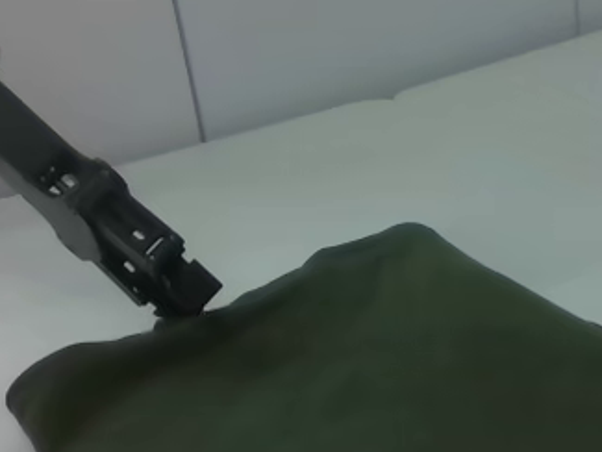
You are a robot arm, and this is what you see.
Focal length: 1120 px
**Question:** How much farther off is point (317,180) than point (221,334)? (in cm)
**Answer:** 20.8

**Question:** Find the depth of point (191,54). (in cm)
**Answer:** 90.7

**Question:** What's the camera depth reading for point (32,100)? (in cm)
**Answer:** 86.9

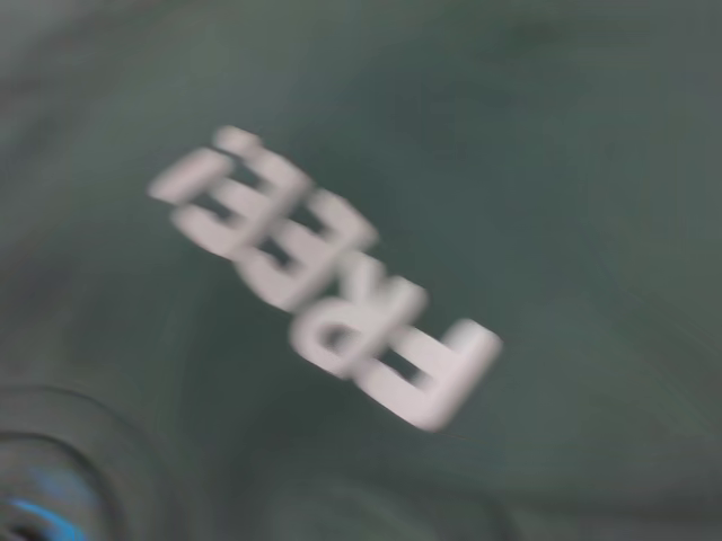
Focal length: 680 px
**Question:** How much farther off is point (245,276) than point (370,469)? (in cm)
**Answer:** 4.5

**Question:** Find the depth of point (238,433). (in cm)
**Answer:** 26.7

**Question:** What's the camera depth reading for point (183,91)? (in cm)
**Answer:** 35.4

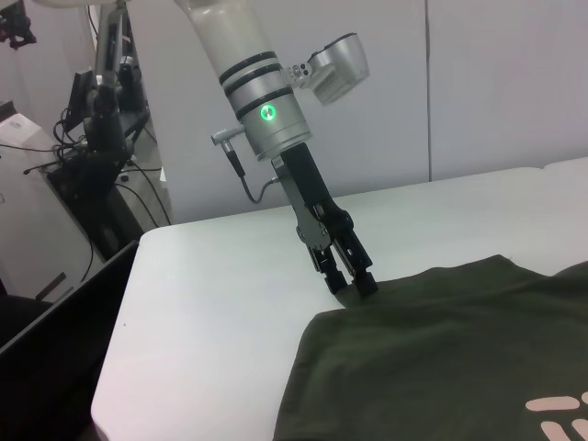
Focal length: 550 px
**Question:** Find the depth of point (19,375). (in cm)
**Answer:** 57.3

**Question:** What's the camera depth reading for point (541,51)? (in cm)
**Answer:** 80.0

